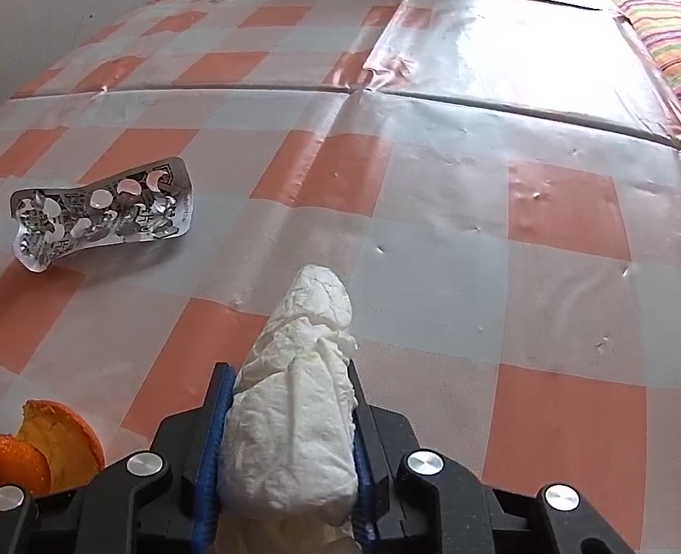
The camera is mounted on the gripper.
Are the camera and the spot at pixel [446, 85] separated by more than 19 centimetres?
yes

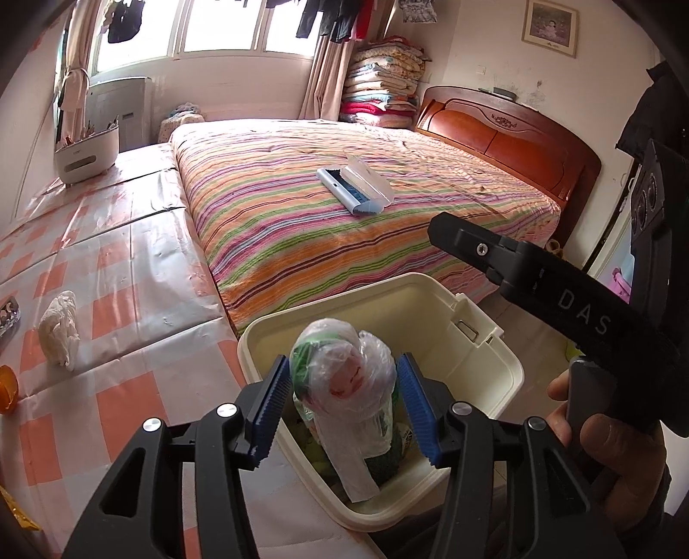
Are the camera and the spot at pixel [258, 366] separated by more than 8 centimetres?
yes

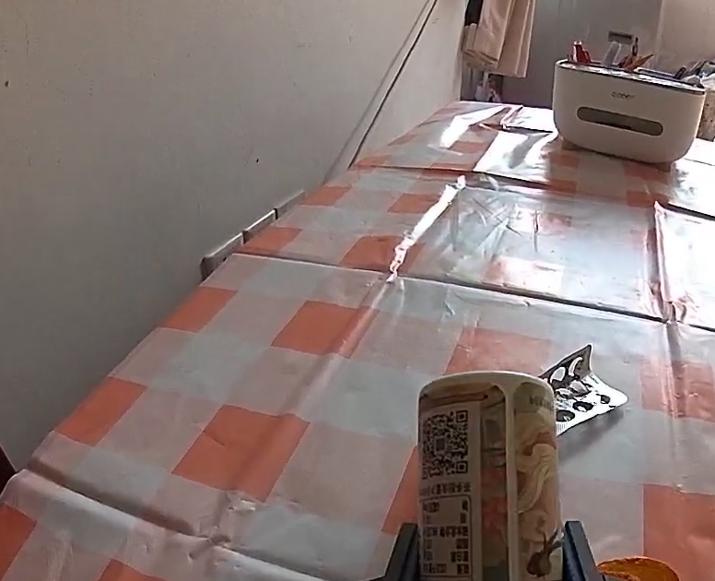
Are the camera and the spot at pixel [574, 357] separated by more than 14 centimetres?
yes

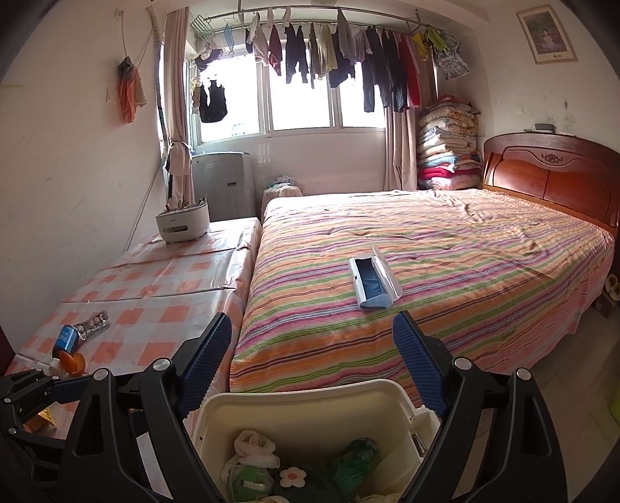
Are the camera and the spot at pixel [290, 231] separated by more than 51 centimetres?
yes

